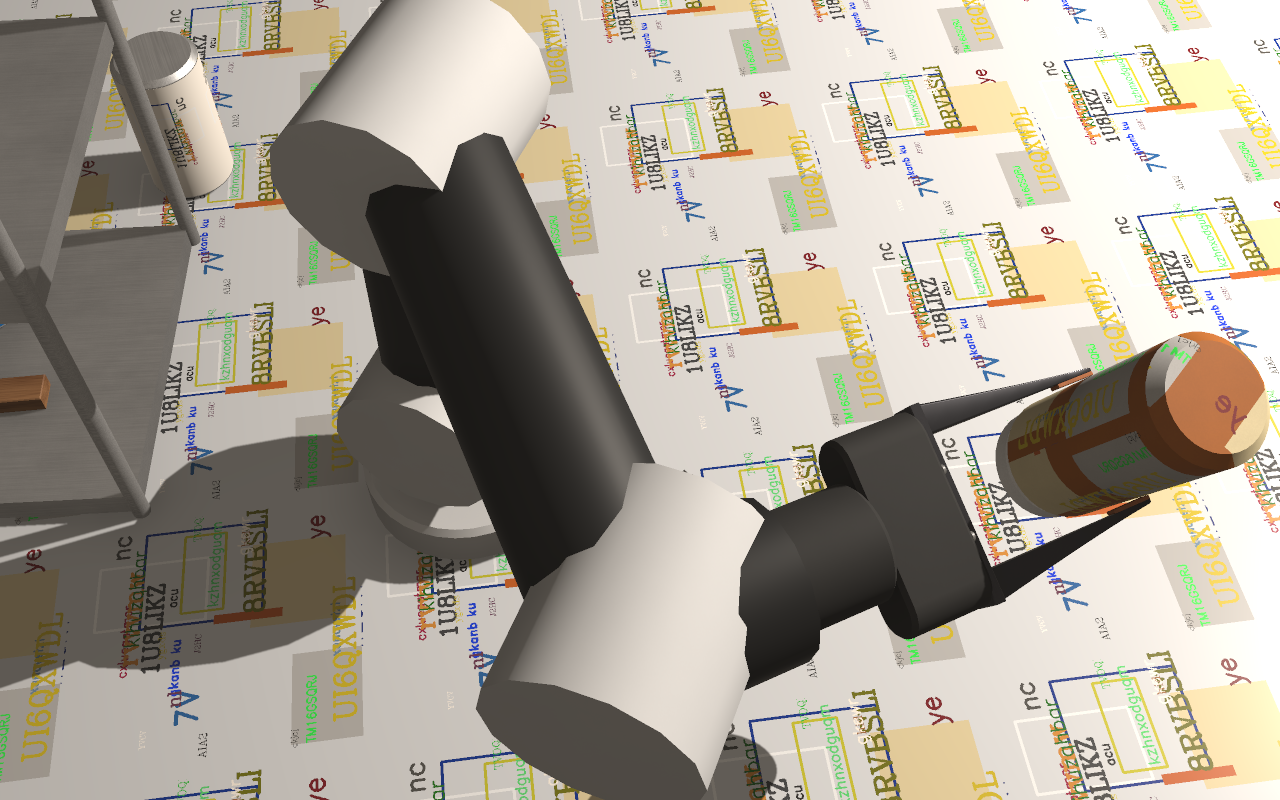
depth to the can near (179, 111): 110.8 cm.
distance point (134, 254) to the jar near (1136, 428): 77.5 cm.
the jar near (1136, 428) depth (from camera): 66.8 cm.
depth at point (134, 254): 111.9 cm.
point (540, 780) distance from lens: 87.5 cm.
